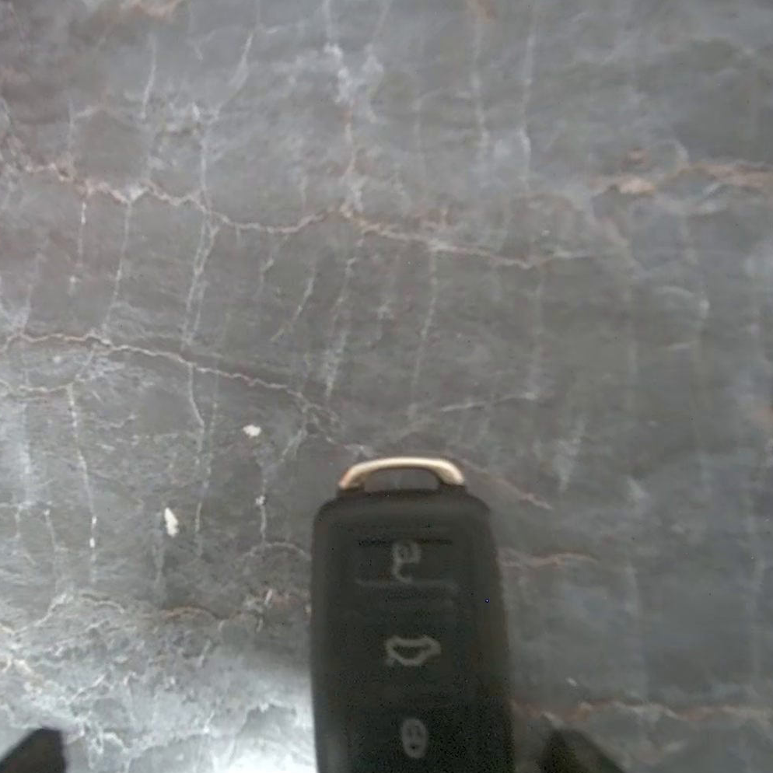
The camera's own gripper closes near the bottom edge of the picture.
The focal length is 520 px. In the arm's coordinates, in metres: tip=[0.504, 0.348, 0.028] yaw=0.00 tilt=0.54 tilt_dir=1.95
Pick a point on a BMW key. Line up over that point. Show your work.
BMW key: pixel (415, 697)
Spot straight below the gripper: (316, 752)
Error right in the image ~ 0.019 m
Error up in the image ~ 0.015 m
Image right, in the arm's axes = (cos(yaw), sin(yaw)) = (cos(0.00), sin(0.00)) = (1.000, 0.000)
Image up, in the arm's axes = (-sin(yaw), cos(yaw)) = (0.000, 1.000)
Move = error right * image right + error up * image up = 0.019 * (1.000, 0.000) + 0.015 * (0.000, 1.000) = (0.019, 0.015) m
Goal = tip + move = (0.504, 0.348) + (0.019, 0.015) = (0.523, 0.363) m
Distance to move = sqrt(0.019**2 + 0.015**2) = 0.024 m
Already lined up (within 0.02 m)? 0.024 >= 0.02, so no
